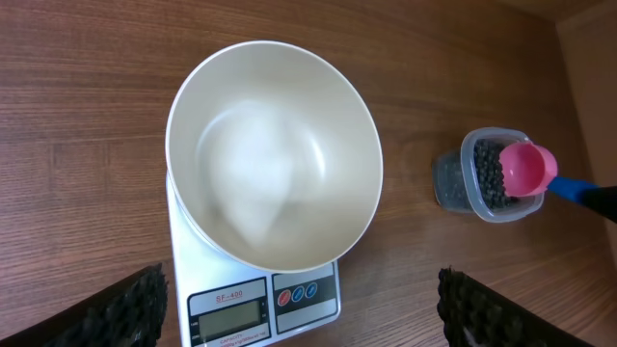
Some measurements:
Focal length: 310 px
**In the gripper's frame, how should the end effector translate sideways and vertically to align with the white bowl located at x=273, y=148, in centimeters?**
3.2 cm to the left / 3.3 cm down

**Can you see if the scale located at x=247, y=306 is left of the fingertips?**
yes

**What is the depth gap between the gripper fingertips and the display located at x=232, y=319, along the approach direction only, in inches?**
4.4 in

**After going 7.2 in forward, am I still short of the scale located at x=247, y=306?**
no

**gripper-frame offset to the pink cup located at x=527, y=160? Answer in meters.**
0.279 m to the right / 0.086 m down / 0.293 m forward

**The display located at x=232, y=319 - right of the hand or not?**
no

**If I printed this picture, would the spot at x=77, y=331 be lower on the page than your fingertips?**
yes

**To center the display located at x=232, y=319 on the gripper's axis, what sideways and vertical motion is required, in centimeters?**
6.4 cm to the left / 15.5 cm down

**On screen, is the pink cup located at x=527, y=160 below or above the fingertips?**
above

